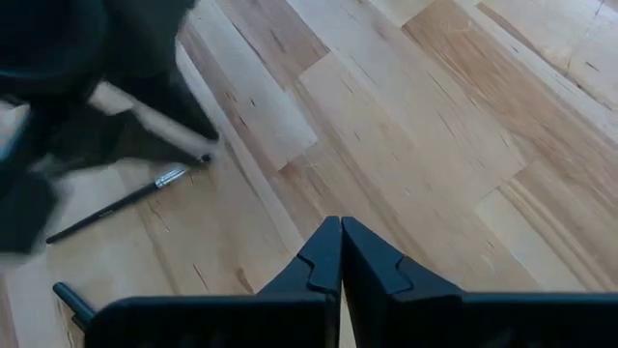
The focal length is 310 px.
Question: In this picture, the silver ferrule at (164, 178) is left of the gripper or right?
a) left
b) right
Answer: a

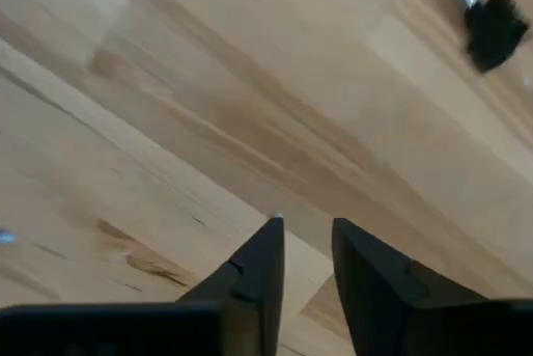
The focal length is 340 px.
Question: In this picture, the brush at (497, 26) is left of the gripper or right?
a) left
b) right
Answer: b

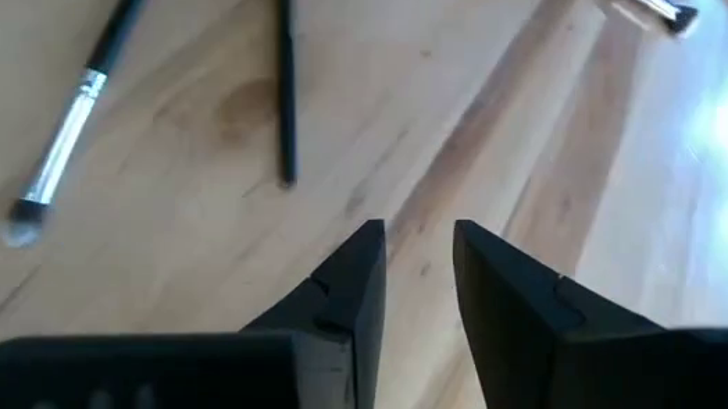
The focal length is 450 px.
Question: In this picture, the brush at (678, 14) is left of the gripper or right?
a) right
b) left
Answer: a

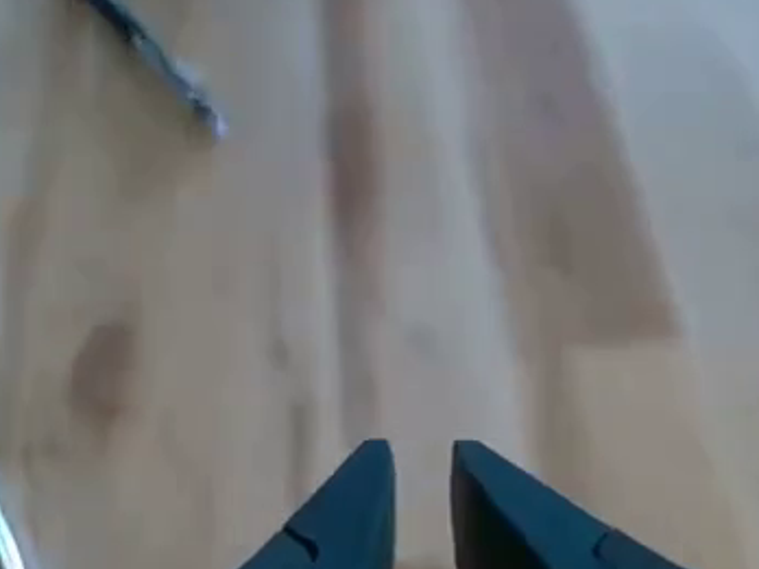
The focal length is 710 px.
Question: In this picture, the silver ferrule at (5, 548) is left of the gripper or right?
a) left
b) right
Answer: a

